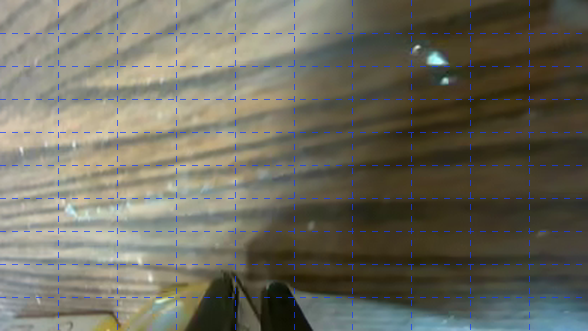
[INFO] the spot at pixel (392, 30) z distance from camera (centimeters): 7.6
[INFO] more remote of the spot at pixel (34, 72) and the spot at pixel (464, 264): spot at pixel (34, 72)
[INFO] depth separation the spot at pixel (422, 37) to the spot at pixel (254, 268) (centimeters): 3.5
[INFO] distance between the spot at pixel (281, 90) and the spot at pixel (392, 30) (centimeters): 2.4
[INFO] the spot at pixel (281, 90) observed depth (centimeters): 8.8
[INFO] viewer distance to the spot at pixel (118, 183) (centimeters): 11.8
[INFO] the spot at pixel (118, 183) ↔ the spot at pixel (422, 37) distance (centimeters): 8.3
